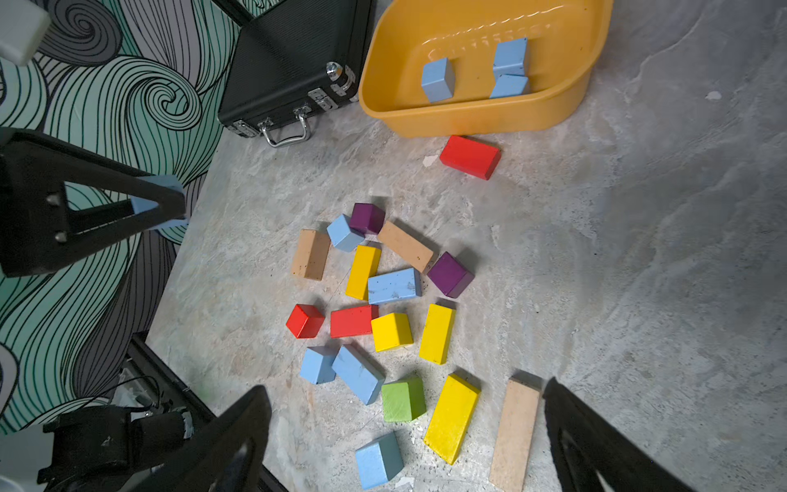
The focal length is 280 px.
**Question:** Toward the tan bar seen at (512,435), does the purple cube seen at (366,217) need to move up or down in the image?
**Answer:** Down

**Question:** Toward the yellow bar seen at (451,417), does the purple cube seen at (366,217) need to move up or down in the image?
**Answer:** Down

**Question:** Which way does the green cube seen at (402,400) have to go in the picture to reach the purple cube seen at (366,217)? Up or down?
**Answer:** Up

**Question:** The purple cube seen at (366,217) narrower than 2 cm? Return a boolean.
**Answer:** False

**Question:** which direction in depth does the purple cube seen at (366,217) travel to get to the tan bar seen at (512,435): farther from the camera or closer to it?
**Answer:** Closer

